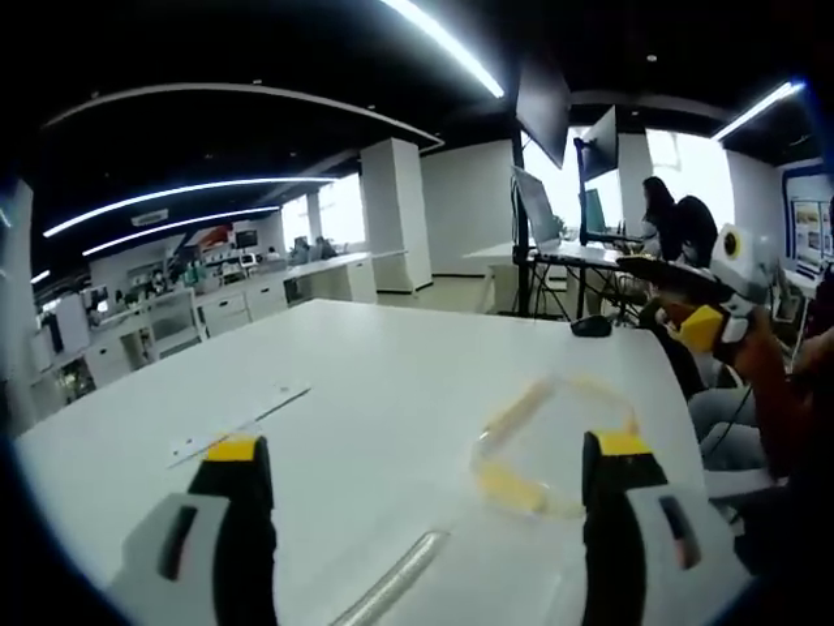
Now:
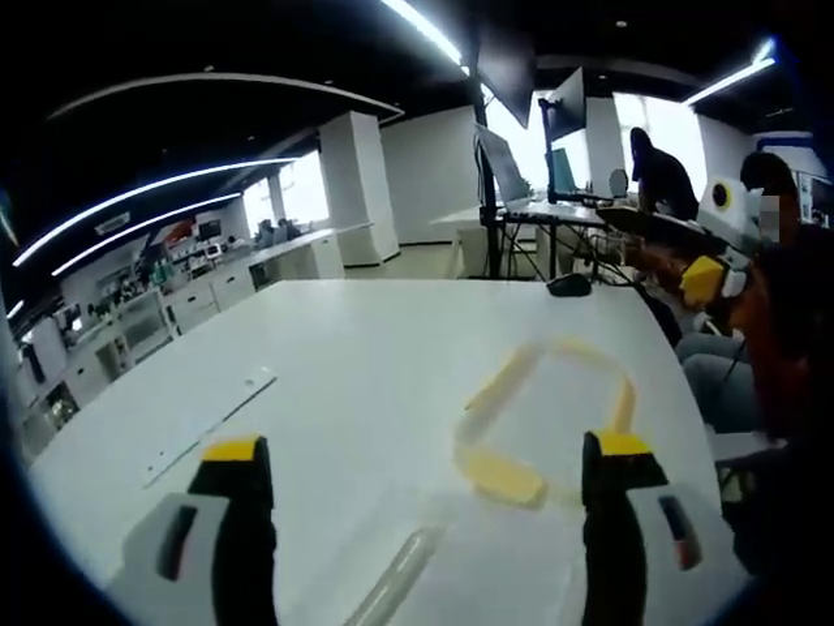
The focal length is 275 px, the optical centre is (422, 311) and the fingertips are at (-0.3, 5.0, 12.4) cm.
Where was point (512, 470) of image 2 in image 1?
[521, 485]
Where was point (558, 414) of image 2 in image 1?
[567, 440]
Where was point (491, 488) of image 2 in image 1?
[501, 499]
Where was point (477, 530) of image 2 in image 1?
[484, 535]
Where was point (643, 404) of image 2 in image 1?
[645, 435]
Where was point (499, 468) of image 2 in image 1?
[510, 483]
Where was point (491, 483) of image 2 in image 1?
[502, 495]
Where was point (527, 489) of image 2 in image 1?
[534, 502]
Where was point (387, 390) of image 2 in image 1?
[413, 410]
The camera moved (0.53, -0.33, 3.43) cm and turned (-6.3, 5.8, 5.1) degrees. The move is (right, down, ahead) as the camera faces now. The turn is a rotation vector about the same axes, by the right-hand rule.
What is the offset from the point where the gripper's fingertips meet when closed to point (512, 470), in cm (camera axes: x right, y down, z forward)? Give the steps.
Match in image 1: (521, 485)
Lens distortion: too large to triangulate
Estimated depth ~ 18.2 cm
Right of the camera ~ 7.0 cm
Down from the camera ~ 12.5 cm
Offset = (right, down, depth) - fingertips = (7.0, 12.5, 18.2) - (-0.3, 5.0, 12.4) = (7.3, 7.5, 5.8) cm
If I closed now, would that point be between the fingertips? no
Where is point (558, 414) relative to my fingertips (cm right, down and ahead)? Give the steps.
Match in image 1: (567, 440)
Lens distortion: too large to triangulate
Estimated depth ~ 23.9 cm
Right of the camera ~ 13.7 cm
Down from the camera ~ 10.4 cm
Offset = (right, down, depth) - fingertips = (13.7, 10.4, 23.9) - (-0.3, 5.0, 12.4) = (14.0, 5.4, 11.5) cm
If I closed now, would that point be between the fingertips? no
